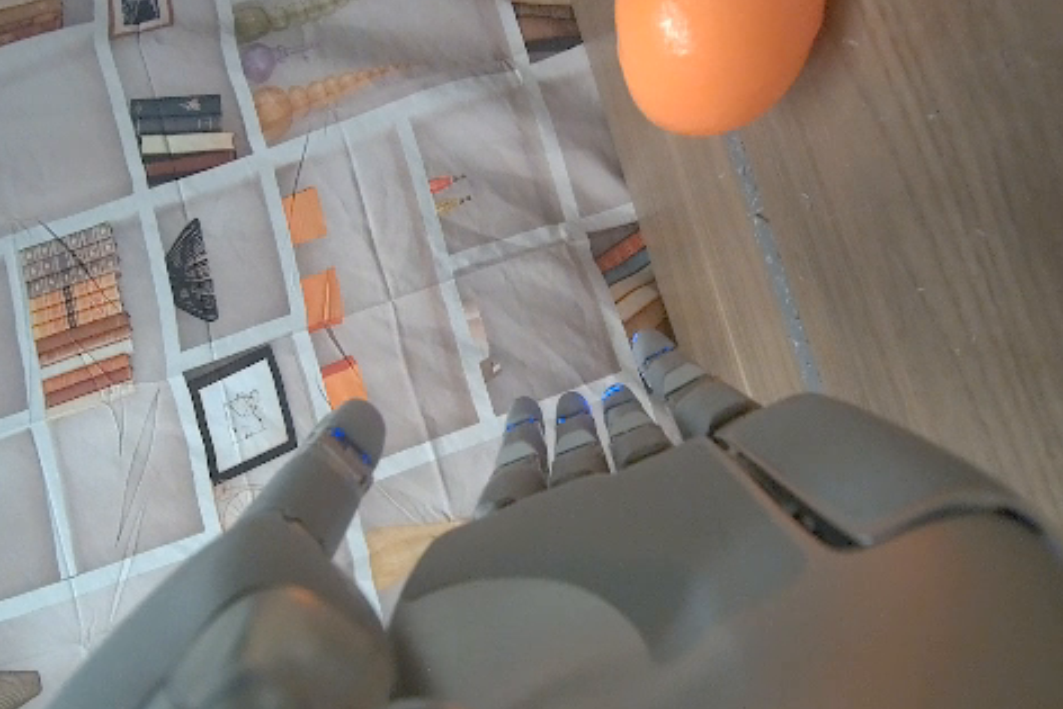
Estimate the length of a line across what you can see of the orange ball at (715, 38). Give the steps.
Real size ≈ 6.5 cm
Opposite edges: (618, 38), (814, 38)
Size in the image = 814 − 618 = 196 px
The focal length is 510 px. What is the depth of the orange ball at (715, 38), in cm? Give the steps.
Distance = focal length × real size / size in the image = 510 × 6.5 / 196 = 16.9 cm
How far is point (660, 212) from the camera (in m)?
0.444
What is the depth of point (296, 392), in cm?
51.4
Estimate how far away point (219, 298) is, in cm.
53.4
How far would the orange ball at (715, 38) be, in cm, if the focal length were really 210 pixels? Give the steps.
Distance = focal length × real size / size in the image = 210 × 6.5 / 196 = 7.0 cm
